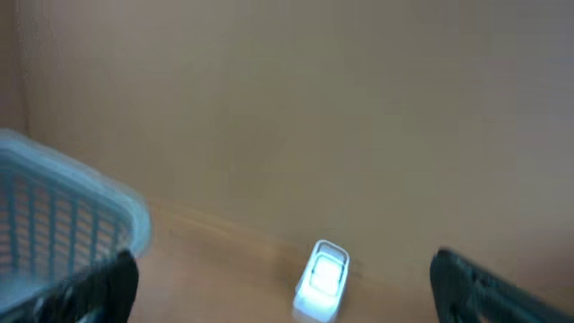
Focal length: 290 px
Q: What's the depth of point (131,91) in this frame?
A: 1.063 m
B: 0.599 m
C: 0.338 m
A: B
Q: What's the depth of point (108,159) in this frame?
A: 0.697 m
B: 1.255 m
A: A
Q: What's the depth of point (221,309) in this frame?
A: 0.911 m
B: 0.590 m
A: B
Q: What's the depth of point (195,99) in this frame?
A: 1.052 m
B: 0.590 m
A: B
Q: What's the depth of point (370,283) in this frame?
A: 0.442 m
B: 0.779 m
C: 2.428 m
D: 1.376 m
A: B
Q: What's the depth of point (125,44) in this frame?
A: 0.276 m
B: 0.390 m
C: 0.550 m
A: C
